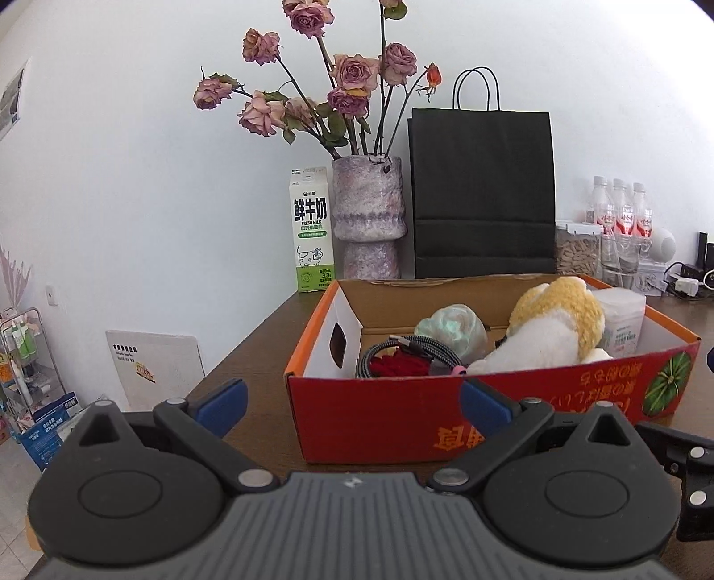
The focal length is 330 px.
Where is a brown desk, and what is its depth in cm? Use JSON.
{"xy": [263, 339], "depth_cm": 42.2}
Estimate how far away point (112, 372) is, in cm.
96.0
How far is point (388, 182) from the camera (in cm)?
53.3
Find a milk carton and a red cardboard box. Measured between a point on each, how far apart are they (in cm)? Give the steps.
Milk carton: at (311, 229), depth ≈ 59.3 cm
Red cardboard box: at (417, 416), depth ≈ 18.1 cm
Gap across the image ≈ 22.4 cm
Depth gap = 59.3 − 18.1 = 41.2 cm
Total distance = √(gap across the image² + depth gap²) = √(22.4² + 41.2²) = 46.9 cm
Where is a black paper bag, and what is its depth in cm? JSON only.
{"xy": [482, 187], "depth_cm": 51.2}
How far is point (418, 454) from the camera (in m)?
0.192
